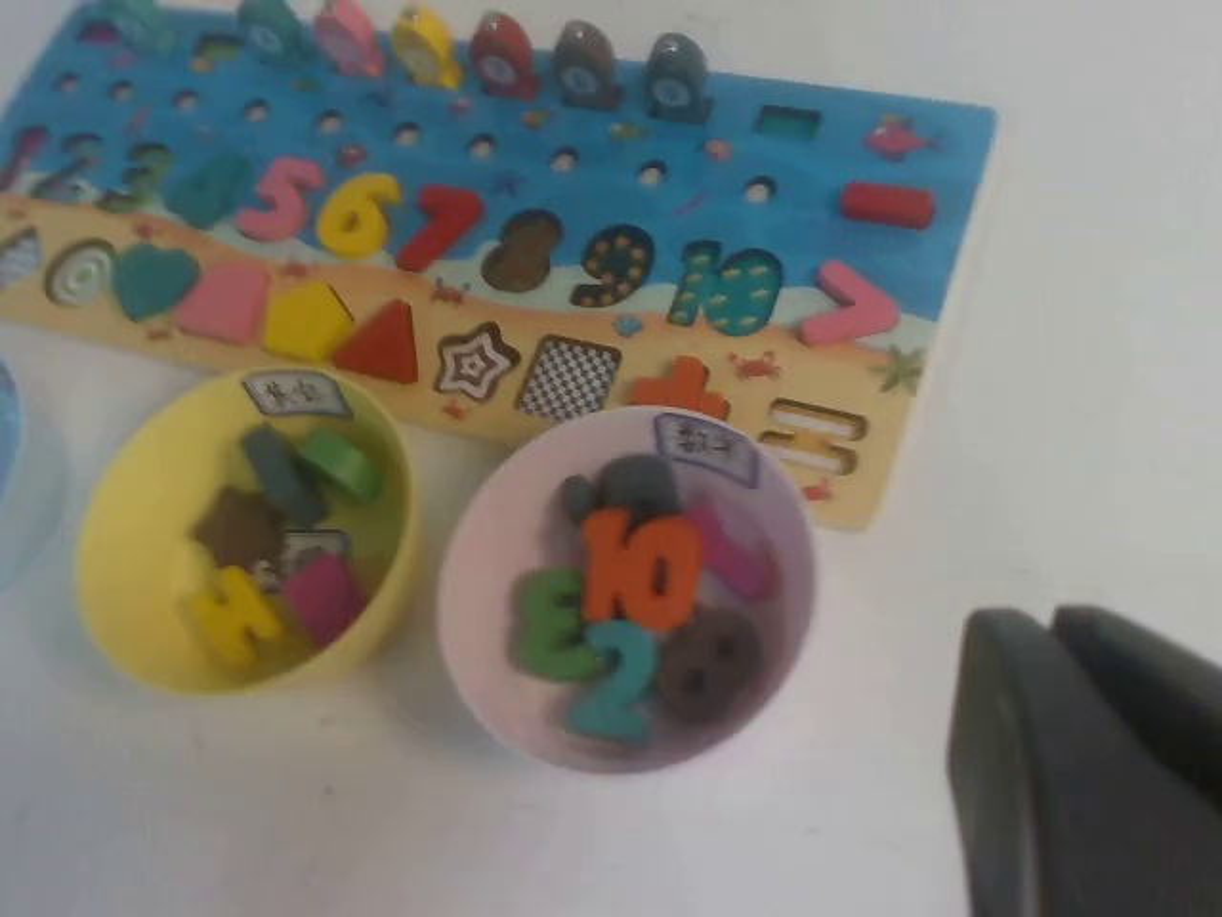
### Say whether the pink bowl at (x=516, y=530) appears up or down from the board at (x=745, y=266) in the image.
down

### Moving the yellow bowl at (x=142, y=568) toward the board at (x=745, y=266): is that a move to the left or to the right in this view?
right

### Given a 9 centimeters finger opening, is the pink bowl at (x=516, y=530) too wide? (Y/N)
Y

